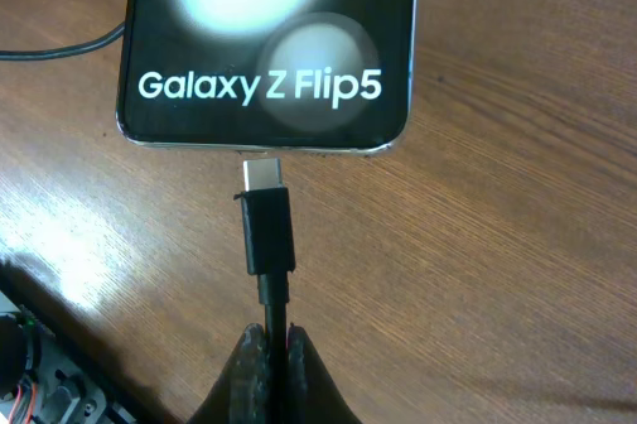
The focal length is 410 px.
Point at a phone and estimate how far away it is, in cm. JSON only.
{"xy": [269, 51], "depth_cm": 9.4}
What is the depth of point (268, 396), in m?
0.07
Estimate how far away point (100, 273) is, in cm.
35.8
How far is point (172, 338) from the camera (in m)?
0.33
